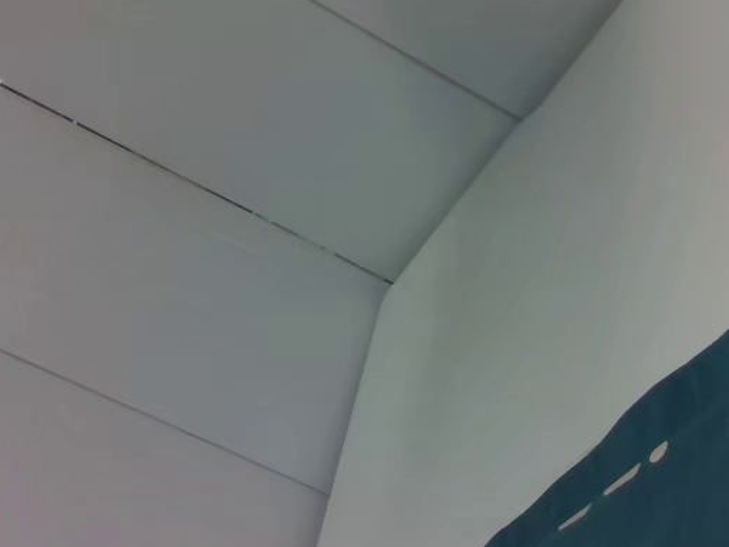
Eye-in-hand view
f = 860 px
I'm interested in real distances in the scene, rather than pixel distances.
How far off is the spot at pixel (677, 178) from the spot at pixel (172, 9)?
Answer:
The distance is about 69.9 cm.
Estimate the true distance between the spot at pixel (56, 401) and the spot at pixel (363, 206).
Answer:
Close to 49.2 cm.
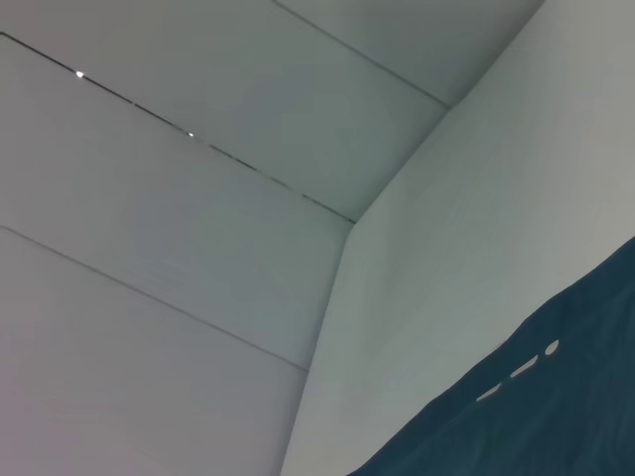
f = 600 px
How far off is the spot at pixel (90, 155) from the spot at pixel (340, 42)?
Answer:
The distance is about 51.2 cm.
Estimate the true distance between the spot at pixel (140, 266) and the spot at pixel (309, 126).
Answer:
Close to 41.1 cm.
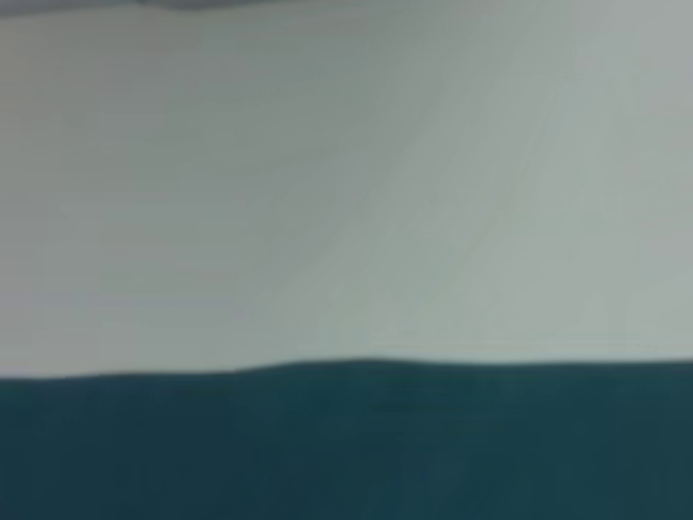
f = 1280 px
How far off is the spot at pixel (79, 203) from the spot at pixel (49, 415)?
Answer:
The distance is about 17.9 cm.
Estimate the true distance between the spot at pixel (210, 151) and the spot at pixel (151, 125).
Answer:
Close to 5.9 cm.
